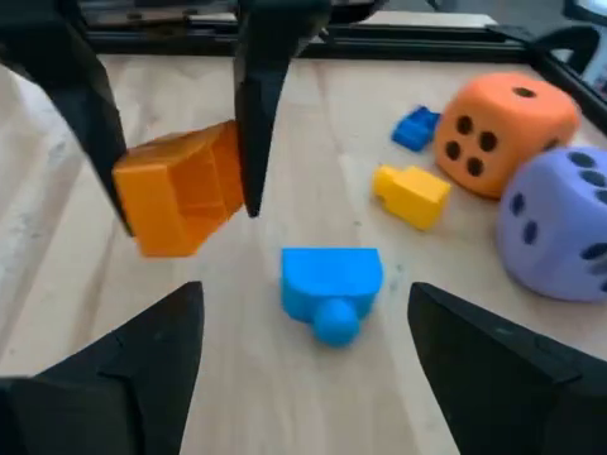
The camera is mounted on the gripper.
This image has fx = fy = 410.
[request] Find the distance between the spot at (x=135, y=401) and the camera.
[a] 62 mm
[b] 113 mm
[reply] a
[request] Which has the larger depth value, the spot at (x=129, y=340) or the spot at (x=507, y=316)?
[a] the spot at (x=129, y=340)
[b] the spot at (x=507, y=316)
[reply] b
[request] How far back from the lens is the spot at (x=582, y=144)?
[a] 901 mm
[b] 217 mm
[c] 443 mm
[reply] c
